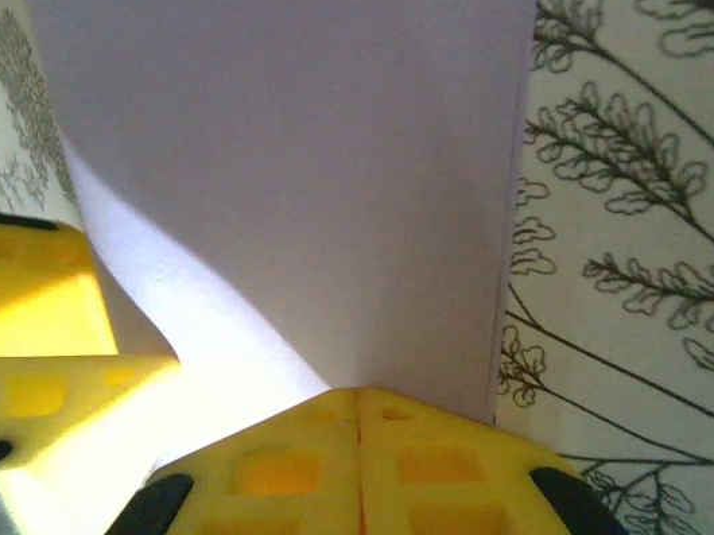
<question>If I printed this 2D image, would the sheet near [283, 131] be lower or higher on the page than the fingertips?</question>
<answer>The sheet near [283, 131] is higher in the 2D image.</answer>
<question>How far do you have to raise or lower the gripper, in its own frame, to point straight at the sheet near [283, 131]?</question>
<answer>Move 48mm up.</answer>
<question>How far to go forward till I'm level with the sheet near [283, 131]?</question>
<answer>Estimated 10mm.</answer>
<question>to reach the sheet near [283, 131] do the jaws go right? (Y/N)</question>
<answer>N</answer>
